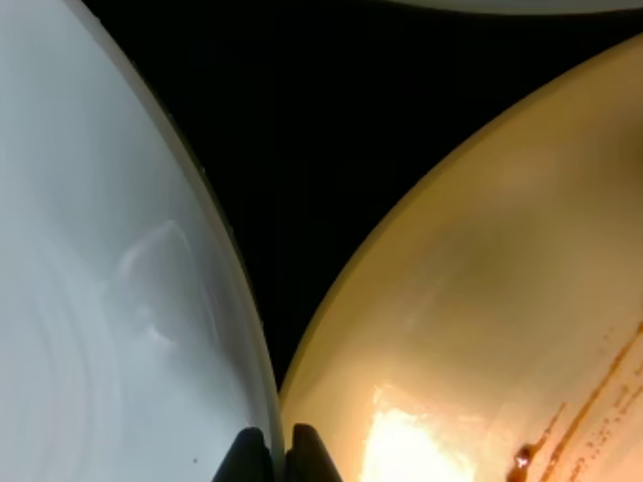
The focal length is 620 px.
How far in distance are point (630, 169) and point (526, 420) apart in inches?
1.56

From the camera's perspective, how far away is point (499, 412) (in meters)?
0.096

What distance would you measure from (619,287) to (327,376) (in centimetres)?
4.4

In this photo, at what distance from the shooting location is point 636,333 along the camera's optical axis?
0.301ft

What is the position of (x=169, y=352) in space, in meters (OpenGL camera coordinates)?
(-0.026, -0.019, -0.102)

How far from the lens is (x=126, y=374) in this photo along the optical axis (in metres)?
0.105

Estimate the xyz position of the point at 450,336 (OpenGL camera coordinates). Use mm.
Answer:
(19, -14, -93)

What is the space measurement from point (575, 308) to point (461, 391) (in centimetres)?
2.1

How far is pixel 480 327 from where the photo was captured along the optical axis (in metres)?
0.093

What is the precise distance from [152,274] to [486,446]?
0.196 ft

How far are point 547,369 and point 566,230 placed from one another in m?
0.021

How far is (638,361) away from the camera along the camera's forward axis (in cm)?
9.3

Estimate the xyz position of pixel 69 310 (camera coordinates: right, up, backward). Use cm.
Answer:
(-4.4, -1.2, -10.4)

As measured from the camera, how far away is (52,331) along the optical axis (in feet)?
0.347

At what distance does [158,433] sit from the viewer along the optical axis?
0.106 meters

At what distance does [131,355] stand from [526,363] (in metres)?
0.064

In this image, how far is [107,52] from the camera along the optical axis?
0.300 feet

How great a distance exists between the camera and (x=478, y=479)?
10.0 centimetres
